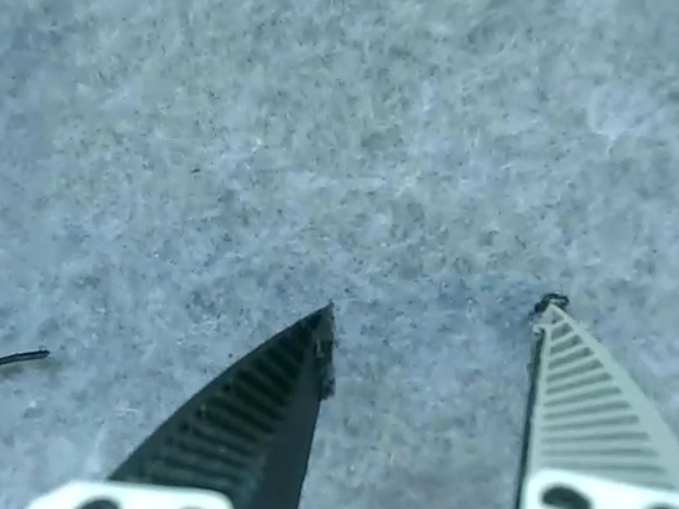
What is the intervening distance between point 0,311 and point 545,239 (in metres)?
0.132

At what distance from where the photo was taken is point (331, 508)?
0.138 metres

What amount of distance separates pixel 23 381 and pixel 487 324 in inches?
4.57

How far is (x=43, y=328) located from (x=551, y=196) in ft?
0.405

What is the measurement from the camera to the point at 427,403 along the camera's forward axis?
12.8 cm

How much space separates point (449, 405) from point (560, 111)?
2.63 inches

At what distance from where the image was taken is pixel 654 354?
117mm

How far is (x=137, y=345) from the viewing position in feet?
0.461

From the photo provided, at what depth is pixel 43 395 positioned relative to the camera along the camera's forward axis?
0.487 feet

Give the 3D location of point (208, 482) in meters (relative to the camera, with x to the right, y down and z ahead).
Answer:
(-0.019, 0.033, 0.084)

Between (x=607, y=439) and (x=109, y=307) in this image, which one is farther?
(x=109, y=307)

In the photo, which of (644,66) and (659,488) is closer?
(659,488)

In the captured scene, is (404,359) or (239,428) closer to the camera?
(239,428)

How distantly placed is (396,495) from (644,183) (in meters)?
0.087

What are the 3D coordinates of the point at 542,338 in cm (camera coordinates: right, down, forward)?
(4.1, 1.7, 11.4)

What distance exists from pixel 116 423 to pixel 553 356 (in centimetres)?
10.6

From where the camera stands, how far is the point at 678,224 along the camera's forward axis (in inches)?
4.40

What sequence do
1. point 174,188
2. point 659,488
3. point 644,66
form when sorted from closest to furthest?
1. point 659,488
2. point 644,66
3. point 174,188

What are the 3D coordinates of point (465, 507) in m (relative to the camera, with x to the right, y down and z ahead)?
(0.029, 0.057, 0.131)

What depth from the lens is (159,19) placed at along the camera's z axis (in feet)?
0.413

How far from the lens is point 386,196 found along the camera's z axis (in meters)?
0.122

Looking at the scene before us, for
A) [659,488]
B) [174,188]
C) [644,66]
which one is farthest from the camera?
[174,188]

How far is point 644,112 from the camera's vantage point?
0.360ft
